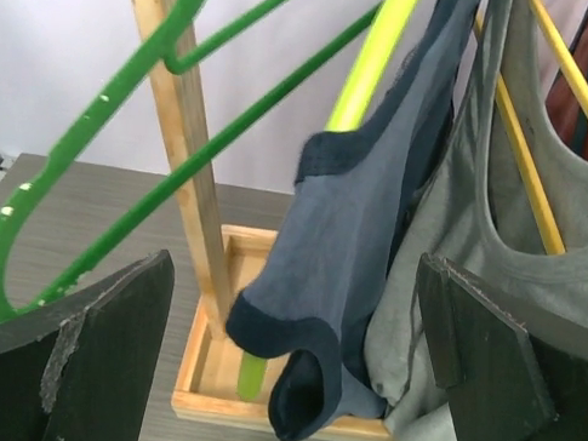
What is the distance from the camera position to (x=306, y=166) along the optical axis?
0.165 meters

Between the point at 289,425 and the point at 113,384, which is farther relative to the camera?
the point at 289,425

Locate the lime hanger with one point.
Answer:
(394,29)

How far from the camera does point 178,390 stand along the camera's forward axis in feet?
1.647

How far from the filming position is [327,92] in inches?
22.79

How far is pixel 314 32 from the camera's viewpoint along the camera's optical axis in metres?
0.517

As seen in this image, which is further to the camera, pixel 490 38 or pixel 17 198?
pixel 490 38

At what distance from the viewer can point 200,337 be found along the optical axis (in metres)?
0.539

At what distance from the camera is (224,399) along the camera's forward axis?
50.0cm

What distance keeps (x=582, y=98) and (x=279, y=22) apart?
13.98 inches

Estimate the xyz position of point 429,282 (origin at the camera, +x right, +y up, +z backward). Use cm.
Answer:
(4.3, -2.0, -14.8)

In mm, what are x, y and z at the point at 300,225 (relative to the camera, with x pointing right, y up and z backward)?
(2, -2, -167)

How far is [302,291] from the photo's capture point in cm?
18.2

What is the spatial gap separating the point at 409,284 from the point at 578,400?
38.5 centimetres

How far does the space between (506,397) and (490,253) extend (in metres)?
0.256

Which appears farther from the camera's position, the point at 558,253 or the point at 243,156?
the point at 243,156

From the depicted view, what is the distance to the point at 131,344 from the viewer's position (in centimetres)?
11.8

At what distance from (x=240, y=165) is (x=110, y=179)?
0.208 meters
